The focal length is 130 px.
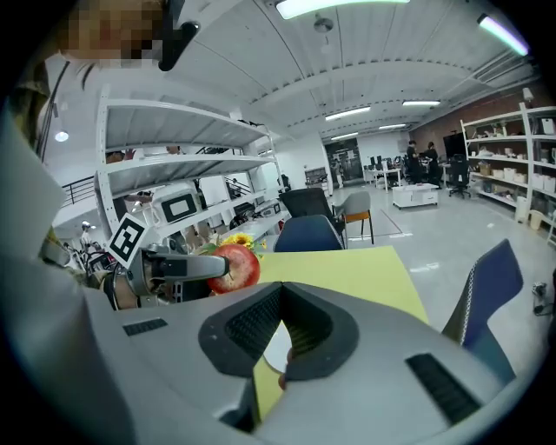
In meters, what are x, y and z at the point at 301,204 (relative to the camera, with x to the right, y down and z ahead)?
(0.188, -0.123, 1.236)

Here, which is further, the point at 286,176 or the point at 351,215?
the point at 286,176

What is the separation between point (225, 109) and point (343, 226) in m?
2.679

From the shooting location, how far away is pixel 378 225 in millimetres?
2016

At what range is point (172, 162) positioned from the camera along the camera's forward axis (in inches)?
25.41

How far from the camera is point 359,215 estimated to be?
1.480 metres

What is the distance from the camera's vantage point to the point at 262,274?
483mm

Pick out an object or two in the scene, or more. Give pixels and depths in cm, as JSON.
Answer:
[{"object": "apple", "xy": [234, 266], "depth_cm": 15.7}]

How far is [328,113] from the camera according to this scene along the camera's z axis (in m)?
3.221

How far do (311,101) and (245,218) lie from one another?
10.299ft

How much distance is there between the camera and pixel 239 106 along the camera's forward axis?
1.917 metres

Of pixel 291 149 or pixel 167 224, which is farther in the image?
pixel 291 149

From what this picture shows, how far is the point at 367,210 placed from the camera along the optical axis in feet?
4.744

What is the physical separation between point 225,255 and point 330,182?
17.658ft

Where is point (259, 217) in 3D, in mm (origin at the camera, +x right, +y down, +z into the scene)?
(-360, 3, 2023)

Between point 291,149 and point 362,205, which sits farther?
point 291,149

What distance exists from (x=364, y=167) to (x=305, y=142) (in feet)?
8.722

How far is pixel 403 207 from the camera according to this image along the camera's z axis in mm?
2274
